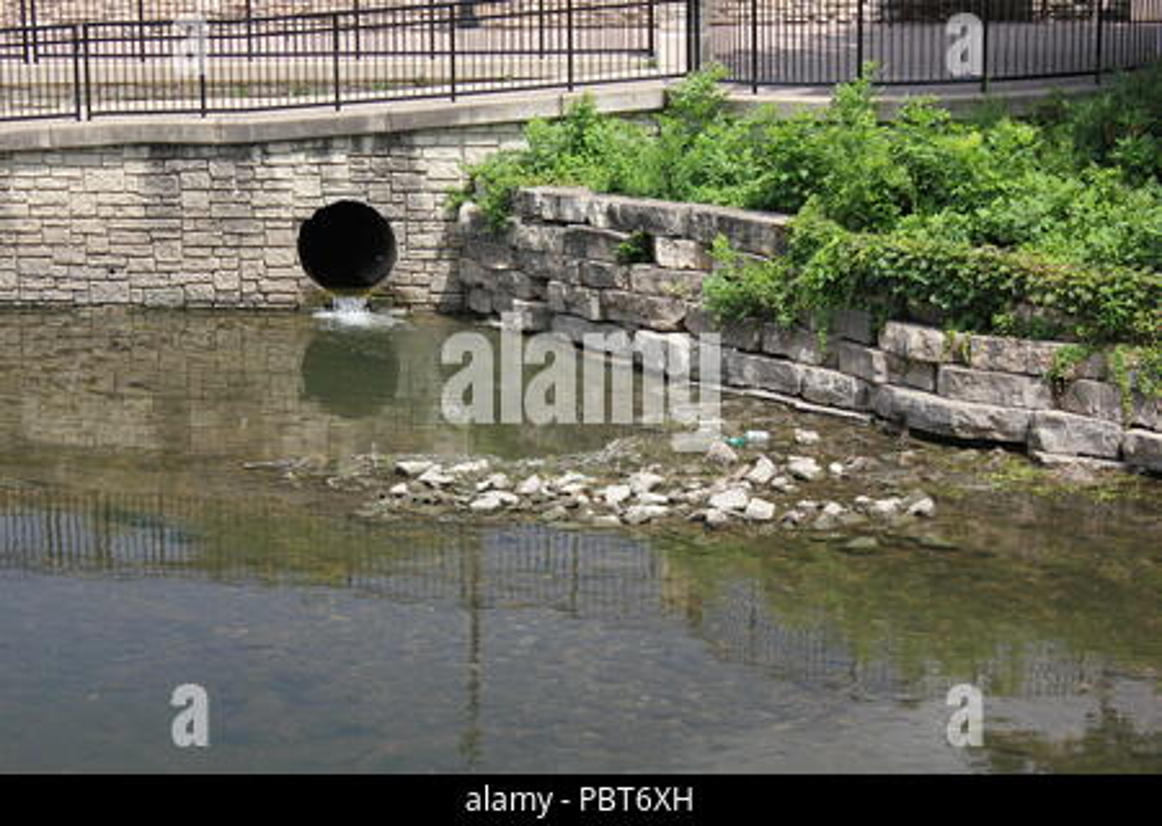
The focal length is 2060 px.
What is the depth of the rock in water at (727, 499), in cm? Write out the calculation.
Edges: (709, 504), (750, 496)
Physical span ≈ 28.8 cm
Span in pixels = √((750 - 709)² + (504 - 496)²) = 42 px
Depth = focal length × physical span / span in pixels = 2060 × 28.8 / 42 = 1412.6 cm
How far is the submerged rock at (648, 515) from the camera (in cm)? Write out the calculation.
Edges: (622, 518), (668, 508)
Physical span ≈ 32.4 cm
Span in pixels = √((668 - 622)² + (518 - 508)²) = 47 px
Depth = focal length × physical span / span in pixels = 2060 × 32.4 / 47 = 1420.1 cm
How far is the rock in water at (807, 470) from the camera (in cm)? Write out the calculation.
Edges: (787, 463), (823, 472)
Physical span ≈ 27.8 cm
Span in pixels = √((823 - 787)² + (472 - 463)²) = 37 px
Depth = focal length × physical span / span in pixels = 2060 × 27.8 / 37 = 1547.8 cm
